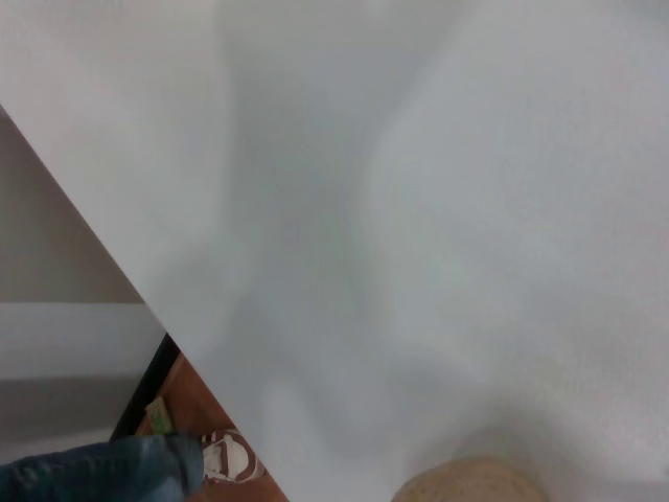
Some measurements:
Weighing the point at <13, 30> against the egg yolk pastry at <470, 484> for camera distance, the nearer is the egg yolk pastry at <470, 484>.
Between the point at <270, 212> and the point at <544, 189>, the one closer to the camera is the point at <544, 189>.
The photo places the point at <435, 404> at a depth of 24 cm.
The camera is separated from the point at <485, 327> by 23 cm.
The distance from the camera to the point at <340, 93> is 28 cm.
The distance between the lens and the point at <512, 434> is 23 cm.
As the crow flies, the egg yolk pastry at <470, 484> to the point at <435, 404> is 4 cm.
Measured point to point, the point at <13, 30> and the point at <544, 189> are 41 cm apart.
